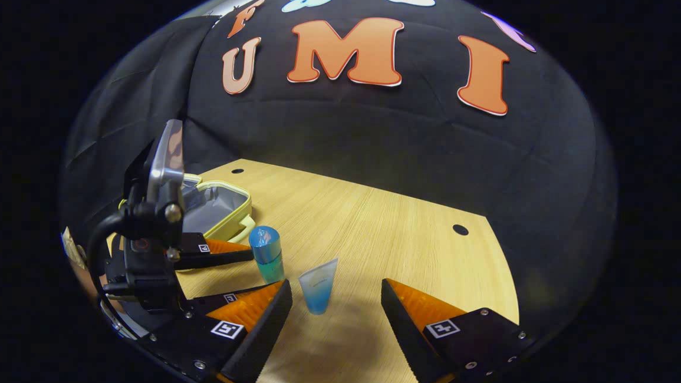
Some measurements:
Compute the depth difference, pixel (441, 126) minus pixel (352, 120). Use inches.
-3.8 inches
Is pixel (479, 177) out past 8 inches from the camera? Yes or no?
yes
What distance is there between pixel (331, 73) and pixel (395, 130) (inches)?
10.8 inches
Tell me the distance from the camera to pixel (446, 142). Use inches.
18.1 inches
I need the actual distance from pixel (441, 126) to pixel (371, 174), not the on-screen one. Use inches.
11.4 inches
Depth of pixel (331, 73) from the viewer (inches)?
18.4 inches
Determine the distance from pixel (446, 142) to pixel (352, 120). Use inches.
11.1 inches
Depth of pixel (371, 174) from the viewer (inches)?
24.6 inches
